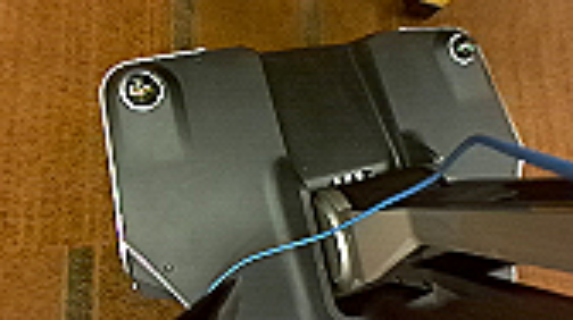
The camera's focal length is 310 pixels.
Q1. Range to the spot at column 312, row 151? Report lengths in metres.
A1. ~0.475 metres

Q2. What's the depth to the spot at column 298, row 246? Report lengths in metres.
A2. ~0.389 metres

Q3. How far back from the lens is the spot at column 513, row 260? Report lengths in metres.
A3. ~0.180 metres

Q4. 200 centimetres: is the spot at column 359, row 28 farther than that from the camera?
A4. No

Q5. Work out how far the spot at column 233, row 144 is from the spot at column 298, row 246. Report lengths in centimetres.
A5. ~16.2 centimetres

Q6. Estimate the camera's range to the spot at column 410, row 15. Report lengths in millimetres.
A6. ~903 millimetres

